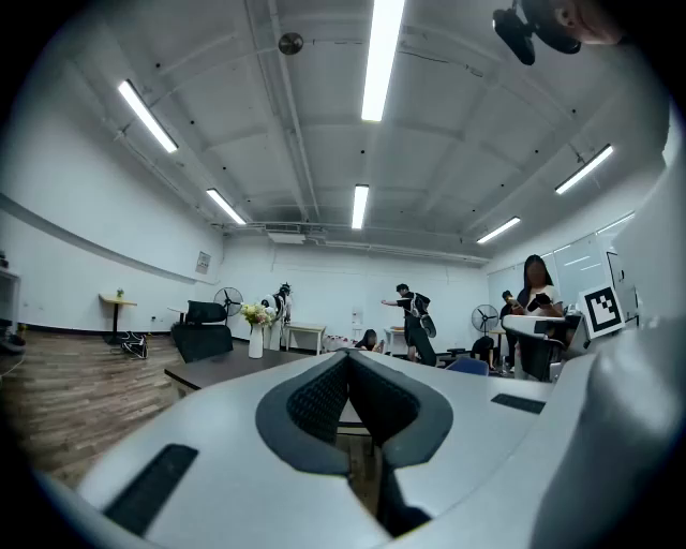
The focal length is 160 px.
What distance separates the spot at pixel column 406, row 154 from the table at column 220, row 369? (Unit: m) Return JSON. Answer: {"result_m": 3.36}
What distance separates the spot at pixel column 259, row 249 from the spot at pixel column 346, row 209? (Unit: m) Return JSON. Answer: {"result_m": 2.57}
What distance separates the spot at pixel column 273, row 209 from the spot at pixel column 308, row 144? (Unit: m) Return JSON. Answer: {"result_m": 1.92}
